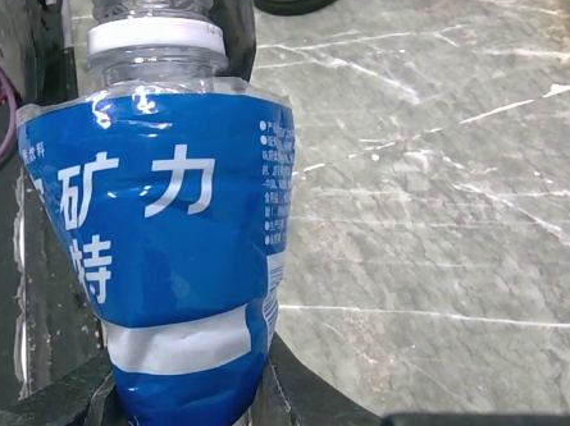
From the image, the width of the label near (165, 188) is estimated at 4.5 centimetres.
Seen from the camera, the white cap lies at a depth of 10.0 centimetres.
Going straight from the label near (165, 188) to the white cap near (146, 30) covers 3.6 centimetres.
